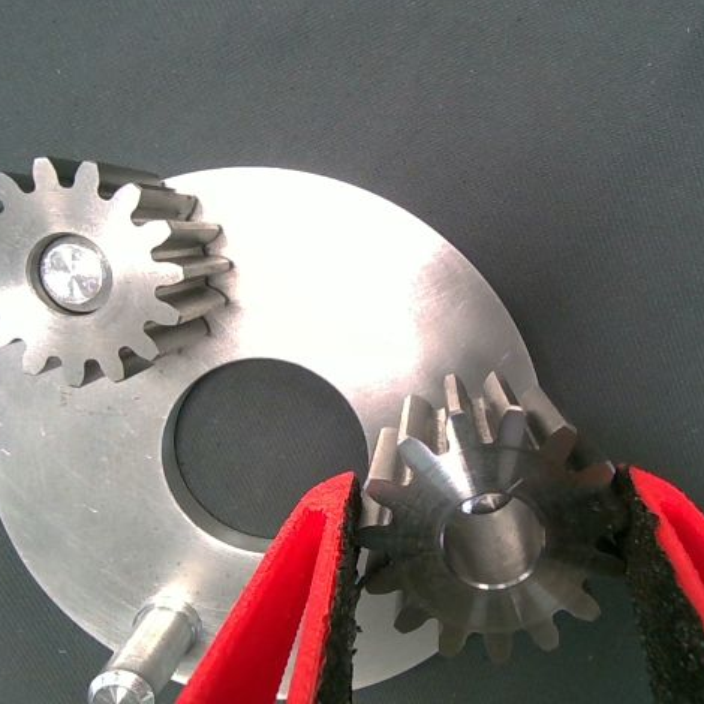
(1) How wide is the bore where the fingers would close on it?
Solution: 1.2 cm
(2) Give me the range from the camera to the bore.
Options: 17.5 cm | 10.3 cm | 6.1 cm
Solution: 10.3 cm
